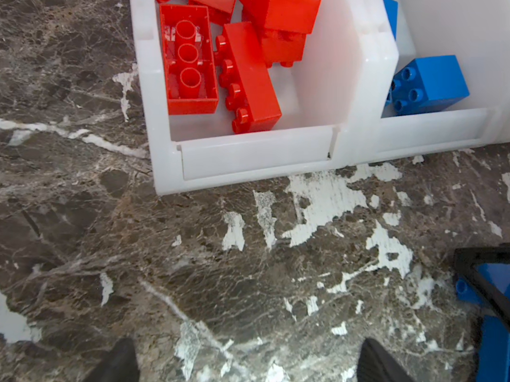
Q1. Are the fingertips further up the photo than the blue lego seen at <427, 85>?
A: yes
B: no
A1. B

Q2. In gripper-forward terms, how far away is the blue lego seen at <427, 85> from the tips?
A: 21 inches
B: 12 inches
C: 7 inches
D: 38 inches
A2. C

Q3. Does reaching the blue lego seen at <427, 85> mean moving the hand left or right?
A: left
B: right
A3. B

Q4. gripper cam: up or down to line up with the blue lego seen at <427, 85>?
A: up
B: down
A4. A

